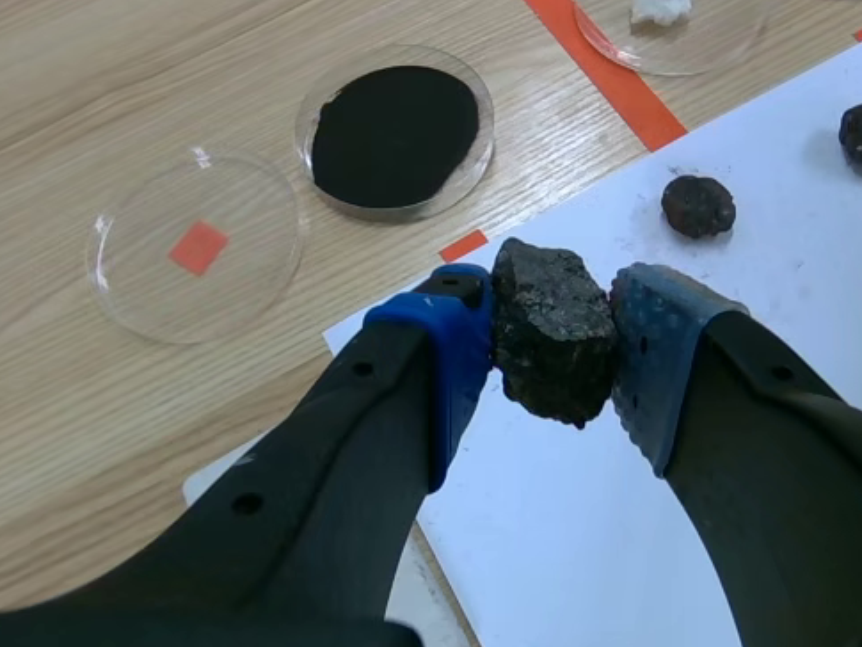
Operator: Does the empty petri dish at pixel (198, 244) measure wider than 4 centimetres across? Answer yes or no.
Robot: yes
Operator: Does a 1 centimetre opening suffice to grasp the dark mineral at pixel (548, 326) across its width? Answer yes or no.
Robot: no
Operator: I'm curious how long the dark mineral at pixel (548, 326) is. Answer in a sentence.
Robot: Physically, the dark mineral at pixel (548, 326) is about 3.6 centimetres in length.
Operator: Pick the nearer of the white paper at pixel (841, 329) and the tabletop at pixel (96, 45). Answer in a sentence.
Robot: Checking the white paper at pixel (841, 329) against the tabletop at pixel (96, 45), the one with less depth is the white paper.
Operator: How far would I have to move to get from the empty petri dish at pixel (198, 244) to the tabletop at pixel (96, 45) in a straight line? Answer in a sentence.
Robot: The straight-line distance between the empty petri dish at pixel (198, 244) and the tabletop at pixel (96, 45) is 14.8 centimetres.
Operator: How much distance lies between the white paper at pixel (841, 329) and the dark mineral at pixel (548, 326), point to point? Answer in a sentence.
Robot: In the real scene, the white paper at pixel (841, 329) and the dark mineral at pixel (548, 326) are separated by 18.0 centimetres, point to point.
